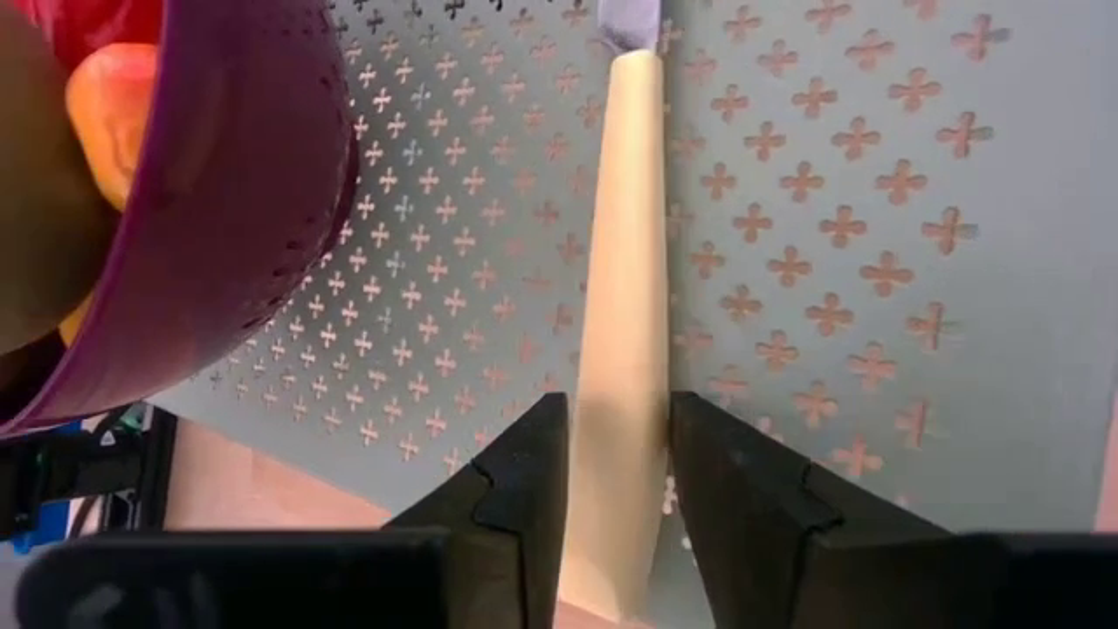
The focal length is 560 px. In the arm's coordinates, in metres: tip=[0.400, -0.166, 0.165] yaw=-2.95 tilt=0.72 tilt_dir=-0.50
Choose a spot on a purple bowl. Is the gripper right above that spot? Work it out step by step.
Purple bowl: pixel (245, 193)
Spot straight below the gripper: (616, 412)
Offset right in the image ≈ -0.056 m
Offset up in the image ≈ 0.042 m
Image right, in the arm's axes = (cos(yaw), sin(yaw)) = (cos(-2.95), sin(-2.95)) = (-0.982, -0.190)
Image up, in the arm's axes = (-sin(yaw), cos(yaw)) = (0.190, -0.982)
Move = offset right · image right + offset up · image up = -0.056 · (-0.982, -0.190) + 0.042 · (0.190, -0.982) = (0.063, -0.031) m
Target = tip + move = (0.400, -0.166) + (0.063, -0.031) = (0.463, -0.197) m
Distance to move = √(0.063² + (-0.031)²) = 0.070 m
Lined up (within 0.02 m)? 0.070 ≥ 0.02, so no
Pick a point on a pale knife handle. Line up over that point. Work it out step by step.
Pale knife handle: pixel (626, 262)
Spot straight below the gripper: (616, 412)
Offset right in the image ≈ 0.003 m
Offset up in the image ≈ 0.029 m
Image right, in the arm's axes = (cos(yaw), sin(yaw)) = (cos(-2.95), sin(-2.95)) = (-0.982, -0.190)
Image up, in the arm's axes = (-sin(yaw), cos(yaw)) = (0.190, -0.982)
Move = offset right · image right + offset up · image up = 0.003 · (-0.982, -0.190) + 0.029 · (0.190, -0.982) = (0.003, -0.029) m
Target = tip + move = (0.400, -0.166) + (0.003, -0.029) = (0.403, -0.195) m
Distance to move = √(0.003² + (-0.029)²) = 0.029 m
Lined up before moving (within 0.02 m)? 0.029 ≥ 0.02, so no
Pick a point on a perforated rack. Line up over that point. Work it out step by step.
Perforated rack: pixel (823, 228)
Spot straight below the gripper: (616, 412)
Offset right in the image ≈ 0.036 m
Offset up in the image ≈ 0.034 m
Image right, in the arm's axes = (cos(yaw), sin(yaw)) = (cos(-2.95), sin(-2.95)) = (-0.982, -0.190)
Image up, in the arm's axes = (-sin(yaw), cos(yaw)) = (0.190, -0.982)
Move = offset right · image right + offset up · image up = 0.036 · (-0.982, -0.190) + 0.034 · (0.190, -0.982) = (-0.029, -0.040) m
Target = tip + move = (0.400, -0.166) + (-0.029, -0.040) = (0.371, -0.206) m
Distance to move = √((-0.029)² + (-0.040)²) = 0.049 m
Lined up before moving (within 0.02 m)? 0.049 ≥ 0.02, so no
